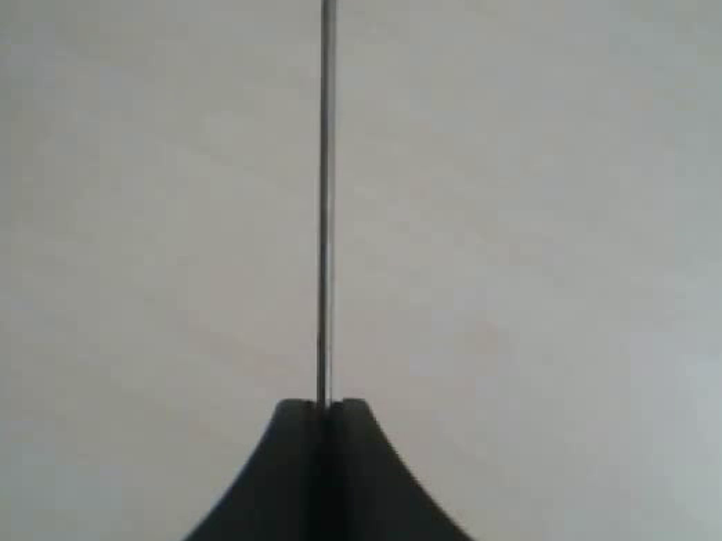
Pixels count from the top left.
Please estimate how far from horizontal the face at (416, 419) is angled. 0 degrees
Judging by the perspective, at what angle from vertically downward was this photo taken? 11 degrees
